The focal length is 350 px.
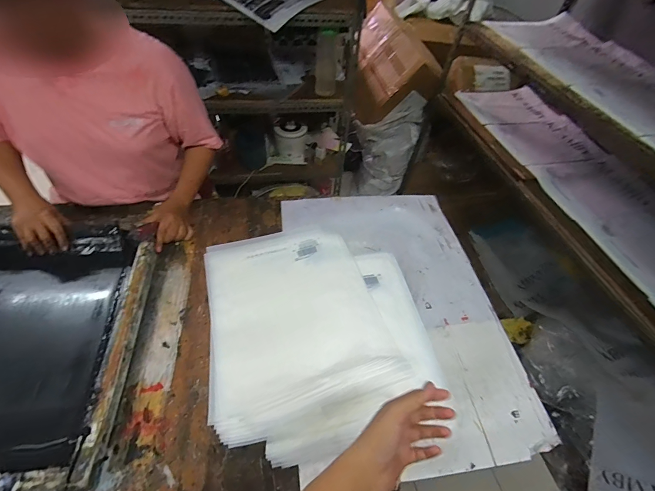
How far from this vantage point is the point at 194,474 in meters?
0.562

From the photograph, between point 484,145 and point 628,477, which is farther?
point 484,145

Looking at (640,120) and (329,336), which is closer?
(329,336)

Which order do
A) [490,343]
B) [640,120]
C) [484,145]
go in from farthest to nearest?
[484,145] > [640,120] > [490,343]

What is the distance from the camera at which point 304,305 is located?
77.7 centimetres

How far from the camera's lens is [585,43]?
4.428 ft

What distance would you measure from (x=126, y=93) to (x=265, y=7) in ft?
2.114

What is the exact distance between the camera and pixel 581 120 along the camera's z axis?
41.27 inches

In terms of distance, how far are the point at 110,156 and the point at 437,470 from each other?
961mm

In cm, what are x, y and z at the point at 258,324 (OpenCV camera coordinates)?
(-14.8, 16.9, 74.3)

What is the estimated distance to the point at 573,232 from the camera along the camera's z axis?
1120mm

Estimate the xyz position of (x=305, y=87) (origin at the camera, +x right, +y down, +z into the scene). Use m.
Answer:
(-0.097, -0.709, 1.558)

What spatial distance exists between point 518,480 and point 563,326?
591 millimetres

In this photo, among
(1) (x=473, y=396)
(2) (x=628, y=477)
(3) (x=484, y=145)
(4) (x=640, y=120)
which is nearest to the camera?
(1) (x=473, y=396)

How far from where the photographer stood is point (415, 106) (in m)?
1.735

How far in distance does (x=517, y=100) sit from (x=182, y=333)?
1.808 meters

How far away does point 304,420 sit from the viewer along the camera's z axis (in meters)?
0.607

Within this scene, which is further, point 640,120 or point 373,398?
point 640,120

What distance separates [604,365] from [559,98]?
953 mm

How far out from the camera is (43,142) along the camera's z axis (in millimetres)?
801

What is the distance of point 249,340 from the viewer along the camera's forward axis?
0.717 m

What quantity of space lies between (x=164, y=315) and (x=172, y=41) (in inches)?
49.47

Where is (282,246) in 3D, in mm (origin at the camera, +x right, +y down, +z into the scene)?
(-113, 4, 873)
